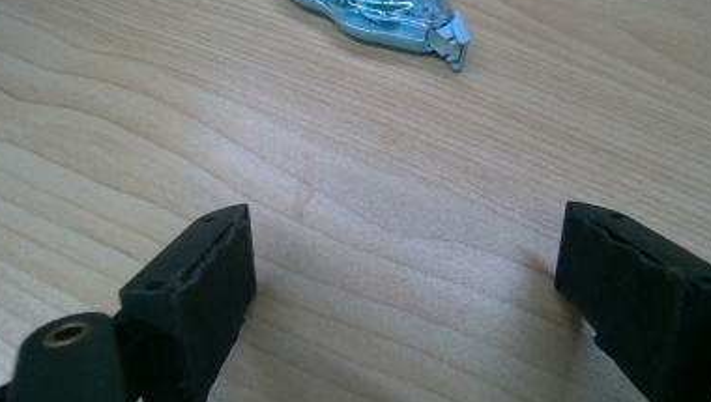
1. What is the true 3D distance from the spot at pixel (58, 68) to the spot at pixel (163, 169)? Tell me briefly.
Roughly 6.4 cm.
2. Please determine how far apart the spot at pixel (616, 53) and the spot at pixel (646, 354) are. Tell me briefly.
Close to 11.9 cm.
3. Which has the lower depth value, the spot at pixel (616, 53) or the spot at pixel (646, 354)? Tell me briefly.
The spot at pixel (646, 354), I think.
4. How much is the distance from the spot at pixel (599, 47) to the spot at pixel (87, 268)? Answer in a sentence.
I'd say 17.7 cm.
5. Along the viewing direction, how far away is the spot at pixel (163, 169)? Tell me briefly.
Looks like 12.3 cm.
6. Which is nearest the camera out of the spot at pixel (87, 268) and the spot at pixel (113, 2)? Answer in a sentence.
The spot at pixel (87, 268) is in front.
